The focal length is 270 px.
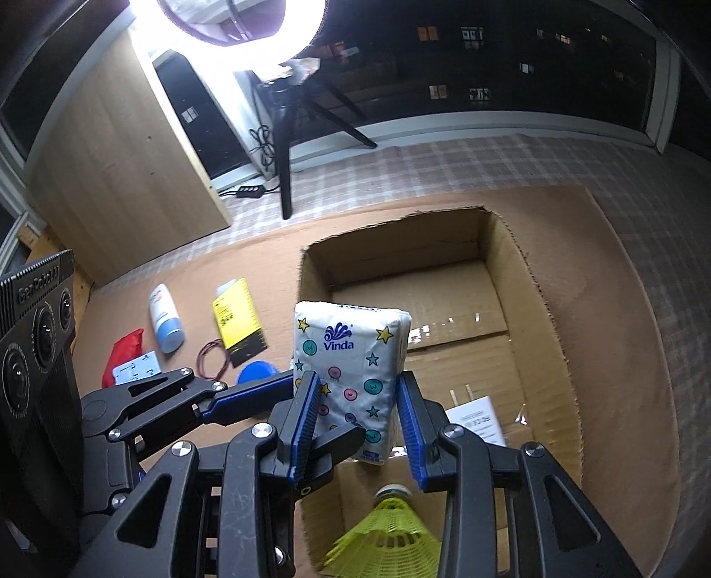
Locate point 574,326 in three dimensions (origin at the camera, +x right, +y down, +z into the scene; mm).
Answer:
(198, 18, 191)

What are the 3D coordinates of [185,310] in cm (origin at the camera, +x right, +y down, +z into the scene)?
(-24.7, 0.5, 33.9)

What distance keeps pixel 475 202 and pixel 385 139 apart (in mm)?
215

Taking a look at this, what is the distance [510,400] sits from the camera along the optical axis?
7.11 inches

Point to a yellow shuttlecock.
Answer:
(387,543)

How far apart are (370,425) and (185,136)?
43.0cm

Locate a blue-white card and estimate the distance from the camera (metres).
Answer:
(136,367), 0.279 metres

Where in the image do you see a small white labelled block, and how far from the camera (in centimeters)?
(476, 423), 16.0 centimeters

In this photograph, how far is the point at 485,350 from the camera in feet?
0.674

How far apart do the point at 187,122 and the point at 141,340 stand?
39.0cm

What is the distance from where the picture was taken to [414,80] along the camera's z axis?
0.328 meters

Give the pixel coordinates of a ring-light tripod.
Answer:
[285,147]

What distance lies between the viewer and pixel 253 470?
0.199ft

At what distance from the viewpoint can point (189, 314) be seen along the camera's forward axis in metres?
0.332

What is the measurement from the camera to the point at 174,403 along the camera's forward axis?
104 mm

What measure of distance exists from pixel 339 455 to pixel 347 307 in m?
0.067

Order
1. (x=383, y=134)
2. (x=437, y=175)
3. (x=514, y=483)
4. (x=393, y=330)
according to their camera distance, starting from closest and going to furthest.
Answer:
1. (x=514, y=483)
2. (x=393, y=330)
3. (x=437, y=175)
4. (x=383, y=134)

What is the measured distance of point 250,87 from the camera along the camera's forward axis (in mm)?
303

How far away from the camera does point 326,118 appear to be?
1.093 feet

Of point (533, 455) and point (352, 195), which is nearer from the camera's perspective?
point (533, 455)

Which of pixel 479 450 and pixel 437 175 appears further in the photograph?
pixel 437 175

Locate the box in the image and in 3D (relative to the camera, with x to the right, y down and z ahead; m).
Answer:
(400, 240), at (0.038, -0.057, 0.231)
